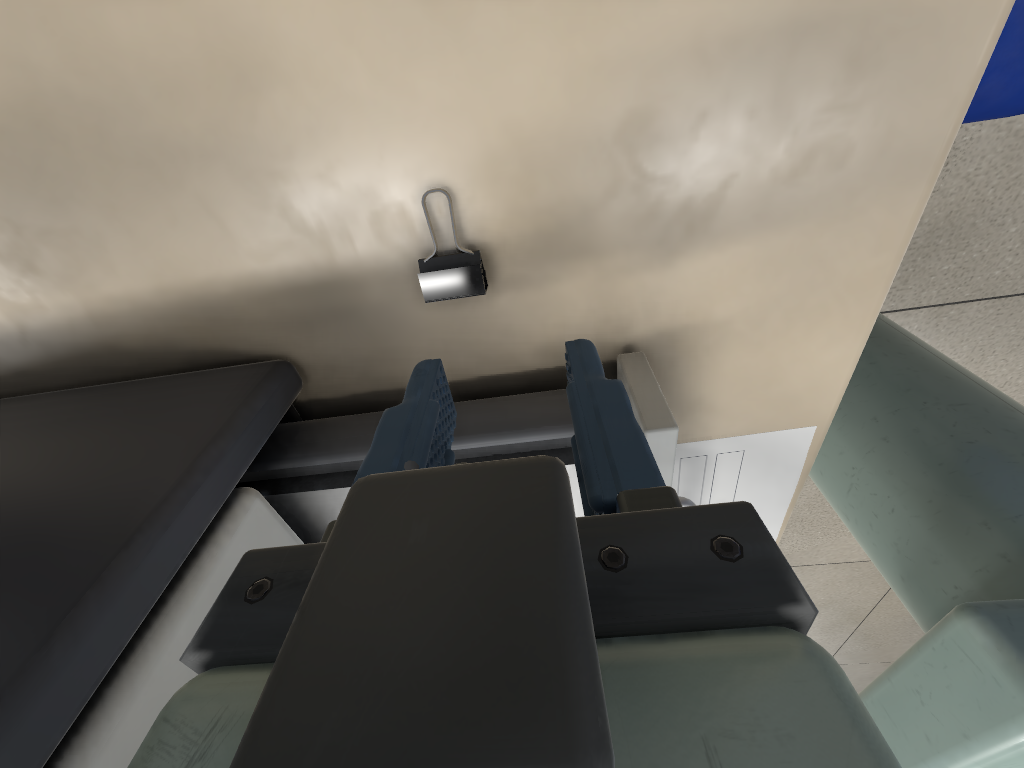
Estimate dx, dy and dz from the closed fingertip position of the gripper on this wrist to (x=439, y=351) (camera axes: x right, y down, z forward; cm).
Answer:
(-4.3, -1.8, 8.7)

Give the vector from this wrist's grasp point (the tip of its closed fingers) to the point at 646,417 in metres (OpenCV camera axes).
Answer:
(0.066, 0.018, 0.034)

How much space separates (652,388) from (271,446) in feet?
0.74

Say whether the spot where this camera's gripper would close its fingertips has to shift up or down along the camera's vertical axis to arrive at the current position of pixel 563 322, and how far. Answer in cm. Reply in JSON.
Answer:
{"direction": "up", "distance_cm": 3.4}

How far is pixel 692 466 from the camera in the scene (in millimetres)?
307

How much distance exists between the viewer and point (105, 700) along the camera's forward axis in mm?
130

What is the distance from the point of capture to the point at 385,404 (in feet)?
0.89

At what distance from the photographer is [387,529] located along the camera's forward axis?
0.161 ft

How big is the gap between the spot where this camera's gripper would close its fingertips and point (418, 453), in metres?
0.06

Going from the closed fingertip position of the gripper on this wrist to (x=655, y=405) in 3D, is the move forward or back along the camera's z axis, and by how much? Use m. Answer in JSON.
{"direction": "forward", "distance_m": 0.039}

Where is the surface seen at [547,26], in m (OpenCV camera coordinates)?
(0.014, -0.138, 0.154)

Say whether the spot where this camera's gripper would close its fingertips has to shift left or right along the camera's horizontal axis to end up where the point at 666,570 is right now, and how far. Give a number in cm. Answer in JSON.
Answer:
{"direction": "right", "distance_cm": 2.5}

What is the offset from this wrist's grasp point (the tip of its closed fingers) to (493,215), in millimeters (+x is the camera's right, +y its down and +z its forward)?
(-7, -81, 39)

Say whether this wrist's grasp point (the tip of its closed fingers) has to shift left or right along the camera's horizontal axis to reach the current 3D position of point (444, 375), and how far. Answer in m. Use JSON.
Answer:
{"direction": "left", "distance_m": 0.024}

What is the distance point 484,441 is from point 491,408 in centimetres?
2.5

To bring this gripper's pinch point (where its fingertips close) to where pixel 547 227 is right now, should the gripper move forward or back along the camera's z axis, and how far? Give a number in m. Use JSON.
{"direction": "forward", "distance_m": 0.042}

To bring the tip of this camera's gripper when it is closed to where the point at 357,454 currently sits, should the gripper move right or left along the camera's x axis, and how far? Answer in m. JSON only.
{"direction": "left", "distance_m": 0.087}

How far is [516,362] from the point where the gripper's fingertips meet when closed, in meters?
0.09

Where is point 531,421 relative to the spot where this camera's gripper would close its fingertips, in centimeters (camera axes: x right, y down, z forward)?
(1.3, 2.3, 6.7)
